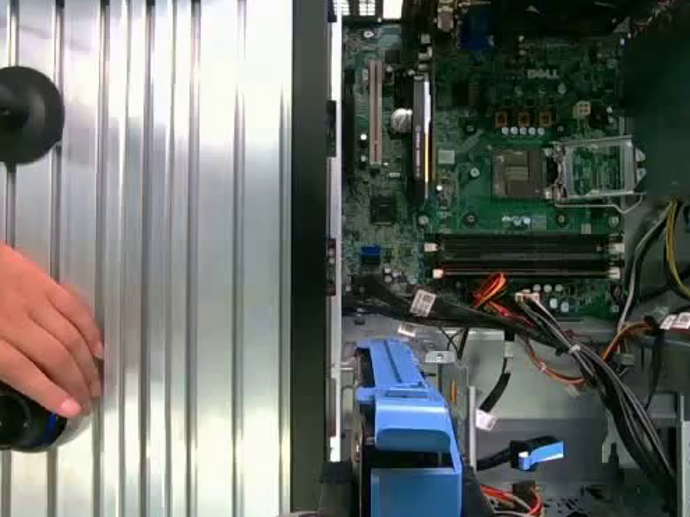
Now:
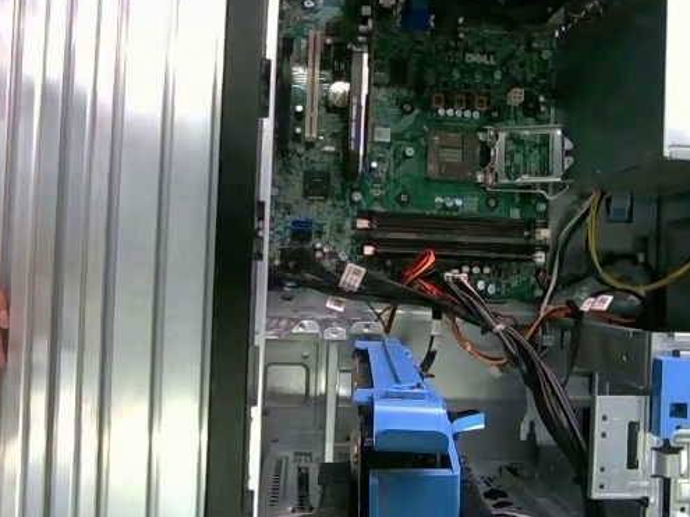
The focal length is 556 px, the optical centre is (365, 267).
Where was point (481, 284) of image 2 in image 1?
[554, 303]
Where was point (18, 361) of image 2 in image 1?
[113, 389]
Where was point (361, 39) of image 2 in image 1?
[422, 67]
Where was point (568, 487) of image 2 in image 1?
[656, 513]
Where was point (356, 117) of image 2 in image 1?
[419, 145]
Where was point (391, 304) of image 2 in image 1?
[462, 328]
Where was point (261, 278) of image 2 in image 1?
[335, 310]
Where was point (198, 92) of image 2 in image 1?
[267, 127]
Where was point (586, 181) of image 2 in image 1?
[660, 192]
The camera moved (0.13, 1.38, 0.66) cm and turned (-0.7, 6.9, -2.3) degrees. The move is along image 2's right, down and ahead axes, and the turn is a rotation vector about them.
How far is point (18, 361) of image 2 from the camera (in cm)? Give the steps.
Same point in image 1: (113, 389)
Lens distortion: small
With the camera's turn undone = (113, 389) rotated by (0.7, -6.9, 2.3) degrees = (23, 377)
Shift in y = 377 - 361 = 16 px
Pixels from centre = 377 - 267 = 110 px
Depth = (focal length × move down - pixels from centre × move ahead) / shift = (556 × 1.38 - 110 × 0.66) / 16 = (767.28 - 72.6) / 16 = 694.68 / 16 = 43.4 cm
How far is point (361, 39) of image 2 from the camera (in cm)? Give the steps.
Same point in image 1: (422, 67)
Lens distortion: small
With the camera's turn undone = (422, 67) rotated by (0.7, -6.9, 2.3) degrees = (363, 62)
Shift in y = 62 - 39 = 23 px
Pixels from centre = 62 - 267 = -205 px
Depth = (focal length × move down - pixels from centre × move ahead) / shift = (556 × 1.38 - (-205) × 0.66) / 23 = (767.28 - (-135.3)) / 23 = 902.58 / 23 = 39.2 cm
